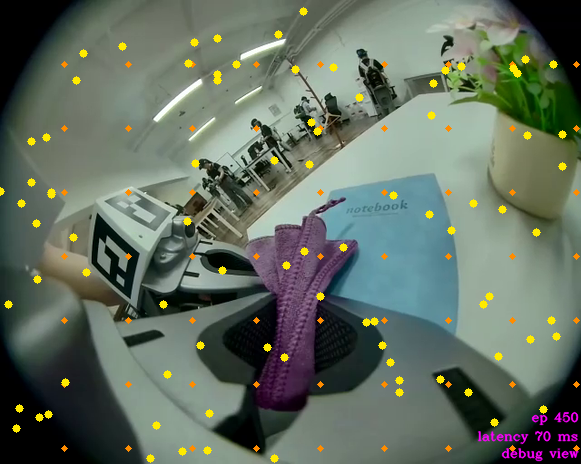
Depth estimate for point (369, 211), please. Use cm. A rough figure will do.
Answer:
15 centimetres
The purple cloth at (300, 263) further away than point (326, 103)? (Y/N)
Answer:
N
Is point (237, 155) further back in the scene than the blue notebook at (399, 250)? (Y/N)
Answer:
Y
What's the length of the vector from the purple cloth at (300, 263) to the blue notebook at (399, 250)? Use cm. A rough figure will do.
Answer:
9 centimetres
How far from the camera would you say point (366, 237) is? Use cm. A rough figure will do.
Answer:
13 centimetres
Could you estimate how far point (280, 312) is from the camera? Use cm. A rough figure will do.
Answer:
9 centimetres
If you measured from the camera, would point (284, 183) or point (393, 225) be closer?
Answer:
Point (393, 225)
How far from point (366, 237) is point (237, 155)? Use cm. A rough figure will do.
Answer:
611 centimetres
